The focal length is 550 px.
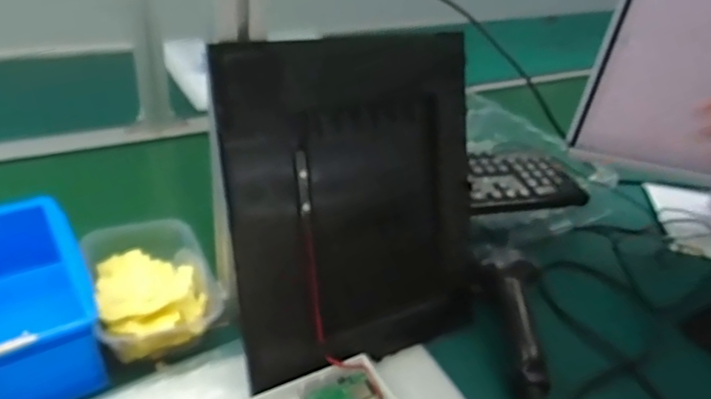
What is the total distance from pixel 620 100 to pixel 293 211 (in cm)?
40.7

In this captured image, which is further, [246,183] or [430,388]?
[430,388]

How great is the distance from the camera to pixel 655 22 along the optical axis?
1.721ft

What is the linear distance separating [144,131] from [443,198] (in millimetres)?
540

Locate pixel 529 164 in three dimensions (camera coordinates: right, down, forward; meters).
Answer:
(0.214, -0.043, 0.678)

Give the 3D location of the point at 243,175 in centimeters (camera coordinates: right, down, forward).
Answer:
(-8.5, -1.9, 41.4)

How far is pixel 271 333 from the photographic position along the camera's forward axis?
1.464ft

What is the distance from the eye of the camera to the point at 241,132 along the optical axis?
0.408 meters

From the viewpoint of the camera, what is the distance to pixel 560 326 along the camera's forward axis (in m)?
0.579

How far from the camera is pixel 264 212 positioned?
1.397 ft

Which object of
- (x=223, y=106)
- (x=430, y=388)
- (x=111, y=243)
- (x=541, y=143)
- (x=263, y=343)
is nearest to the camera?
(x=223, y=106)

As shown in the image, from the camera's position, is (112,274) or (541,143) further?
(541,143)

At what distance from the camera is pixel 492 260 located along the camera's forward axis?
568 mm

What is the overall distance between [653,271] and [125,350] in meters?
0.587

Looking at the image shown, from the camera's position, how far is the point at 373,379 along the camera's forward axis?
47.6cm

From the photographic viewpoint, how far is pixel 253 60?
405 mm

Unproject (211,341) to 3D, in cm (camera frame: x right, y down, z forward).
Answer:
(-13.6, 13.5, 51.6)

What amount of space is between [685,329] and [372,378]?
38.2 centimetres

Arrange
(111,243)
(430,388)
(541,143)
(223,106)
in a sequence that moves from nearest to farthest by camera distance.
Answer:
(223,106) → (430,388) → (111,243) → (541,143)

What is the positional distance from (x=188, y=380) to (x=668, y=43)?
1.727 feet

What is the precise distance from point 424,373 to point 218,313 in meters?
0.197

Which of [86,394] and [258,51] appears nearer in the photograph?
[258,51]

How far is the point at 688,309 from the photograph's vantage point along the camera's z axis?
63.3 centimetres
